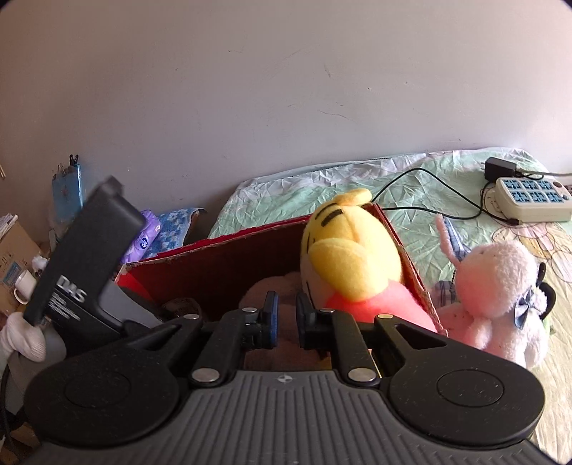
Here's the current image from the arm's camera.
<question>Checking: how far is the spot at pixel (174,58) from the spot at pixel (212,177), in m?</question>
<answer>I'd say 0.335 m.</answer>
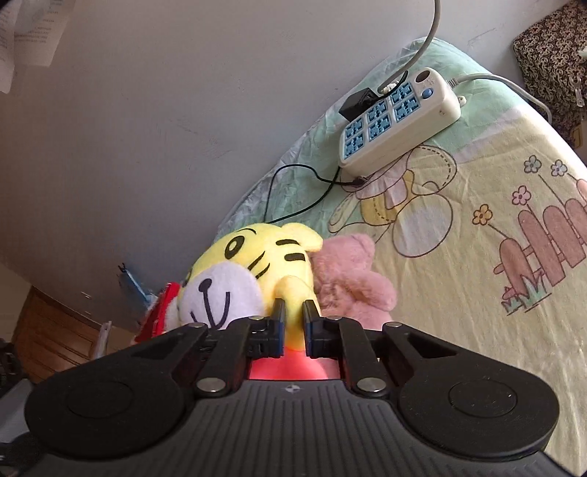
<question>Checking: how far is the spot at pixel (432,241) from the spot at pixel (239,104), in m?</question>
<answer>I'd say 0.498 m.</answer>
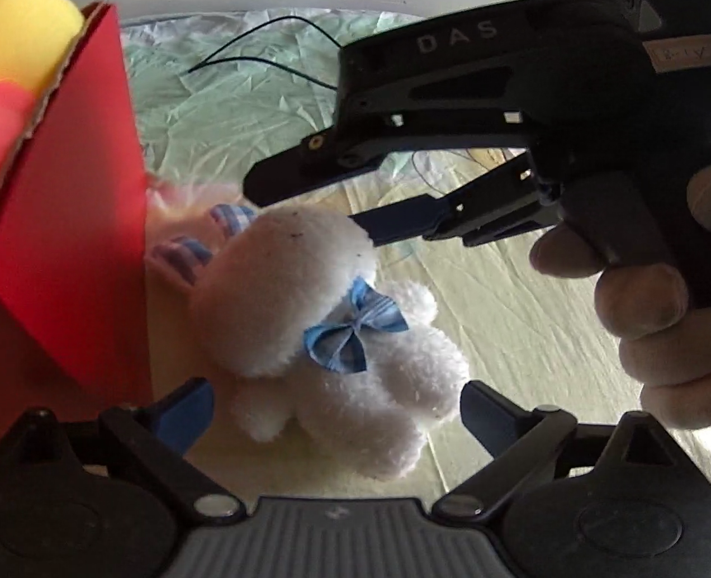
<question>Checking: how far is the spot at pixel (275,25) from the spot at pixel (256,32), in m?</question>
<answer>I'd say 0.028 m.</answer>
